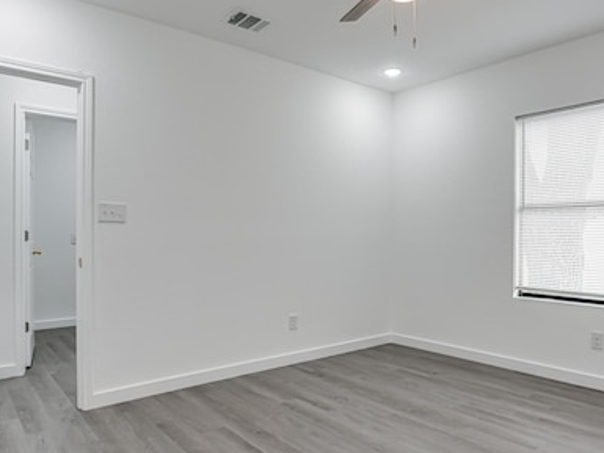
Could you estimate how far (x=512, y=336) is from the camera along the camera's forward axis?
12.7ft

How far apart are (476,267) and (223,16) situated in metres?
2.88

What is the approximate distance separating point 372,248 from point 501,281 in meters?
1.35

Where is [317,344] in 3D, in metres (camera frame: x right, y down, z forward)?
(0.16, 1.09, 4.39)

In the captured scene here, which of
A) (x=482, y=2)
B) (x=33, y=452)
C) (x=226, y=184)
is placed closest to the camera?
(x=33, y=452)

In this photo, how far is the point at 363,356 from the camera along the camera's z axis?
442cm

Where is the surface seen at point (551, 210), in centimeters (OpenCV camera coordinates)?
(203, -13, 374)

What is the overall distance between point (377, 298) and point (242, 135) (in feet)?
7.15

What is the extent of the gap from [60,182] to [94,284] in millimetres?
3392

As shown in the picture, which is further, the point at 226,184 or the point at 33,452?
the point at 226,184

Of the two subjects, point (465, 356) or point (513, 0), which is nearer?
point (513, 0)

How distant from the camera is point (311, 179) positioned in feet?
14.4

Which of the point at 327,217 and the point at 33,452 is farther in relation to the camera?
the point at 327,217

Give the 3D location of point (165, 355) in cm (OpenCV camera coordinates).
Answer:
(-97, 93, 348)

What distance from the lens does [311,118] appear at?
173 inches

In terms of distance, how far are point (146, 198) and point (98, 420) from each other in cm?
146

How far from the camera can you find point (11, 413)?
309 cm

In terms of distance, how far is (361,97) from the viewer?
15.7 feet

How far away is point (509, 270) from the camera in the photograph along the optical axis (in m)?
3.91

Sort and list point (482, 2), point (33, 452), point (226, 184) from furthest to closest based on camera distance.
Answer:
point (226, 184)
point (482, 2)
point (33, 452)

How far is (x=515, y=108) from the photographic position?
3.92m

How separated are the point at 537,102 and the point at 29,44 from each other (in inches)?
143

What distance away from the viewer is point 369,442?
2.55 m
